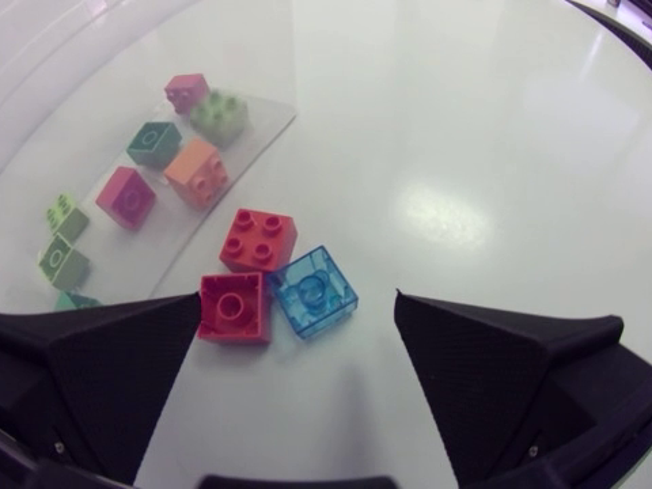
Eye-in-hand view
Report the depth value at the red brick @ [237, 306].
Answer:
Depth: 0.145 m.
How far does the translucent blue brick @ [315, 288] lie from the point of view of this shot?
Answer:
About 0.141 m from the camera.
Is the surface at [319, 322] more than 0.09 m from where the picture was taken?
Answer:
yes
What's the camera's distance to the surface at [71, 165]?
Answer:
0.083 m from the camera.
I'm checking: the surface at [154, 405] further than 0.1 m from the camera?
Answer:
no
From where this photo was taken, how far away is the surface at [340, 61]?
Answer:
Its depth is about 0.251 m.
